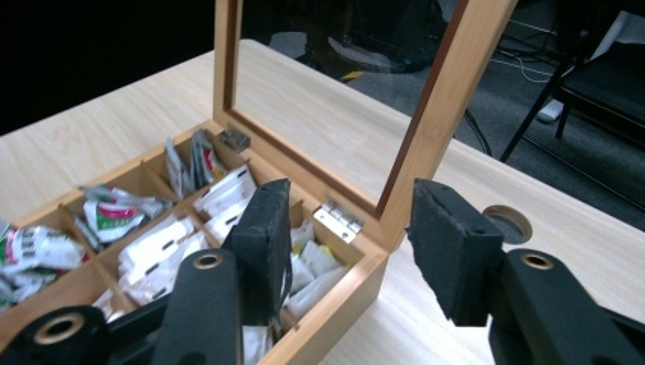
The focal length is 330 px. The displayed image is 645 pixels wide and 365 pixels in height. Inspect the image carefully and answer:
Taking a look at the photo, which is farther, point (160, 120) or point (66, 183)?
point (160, 120)

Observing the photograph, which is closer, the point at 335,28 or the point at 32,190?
the point at 335,28

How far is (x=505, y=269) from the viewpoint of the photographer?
6.4cm

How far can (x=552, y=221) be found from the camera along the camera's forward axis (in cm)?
34.3

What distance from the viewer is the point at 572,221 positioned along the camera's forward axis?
13.48 inches

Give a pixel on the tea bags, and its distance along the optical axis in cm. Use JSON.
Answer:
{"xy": [152, 244], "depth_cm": 25.3}

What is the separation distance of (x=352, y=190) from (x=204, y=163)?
0.134 m

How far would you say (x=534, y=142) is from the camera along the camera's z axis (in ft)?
4.468

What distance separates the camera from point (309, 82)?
0.251 meters

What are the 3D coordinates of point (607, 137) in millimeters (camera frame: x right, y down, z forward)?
(1193, -185, 1369)

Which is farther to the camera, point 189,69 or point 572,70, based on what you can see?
point 572,70

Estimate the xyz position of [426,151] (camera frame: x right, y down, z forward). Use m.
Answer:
(0.062, -0.018, 0.194)

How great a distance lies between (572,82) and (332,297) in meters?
1.055

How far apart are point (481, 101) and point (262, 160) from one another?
1544mm

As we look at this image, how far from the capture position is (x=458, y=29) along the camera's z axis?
0.162 metres

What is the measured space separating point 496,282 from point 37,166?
0.513m

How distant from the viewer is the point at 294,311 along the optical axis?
217 millimetres

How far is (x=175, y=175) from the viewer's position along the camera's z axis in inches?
11.26
